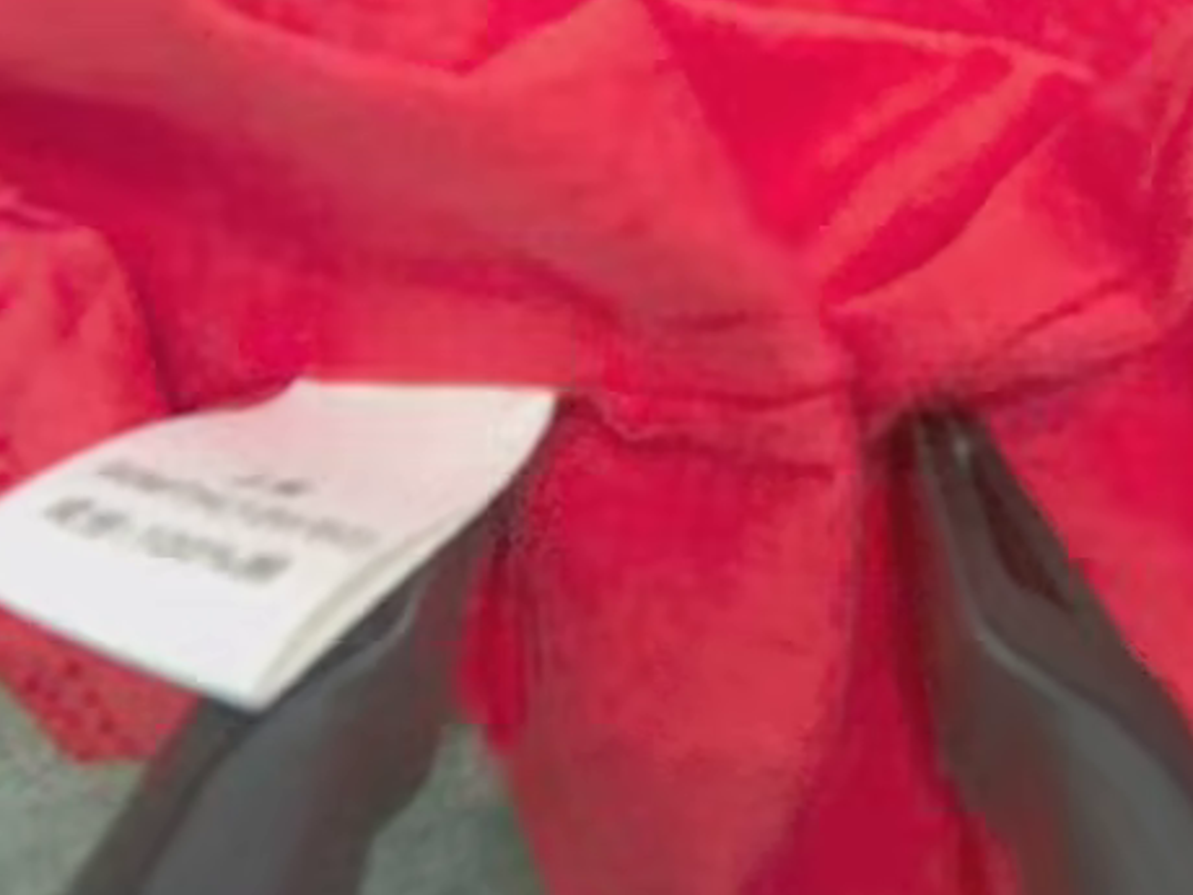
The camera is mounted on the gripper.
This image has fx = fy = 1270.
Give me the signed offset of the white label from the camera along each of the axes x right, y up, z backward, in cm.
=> (-2.7, -1.0, -8.1)
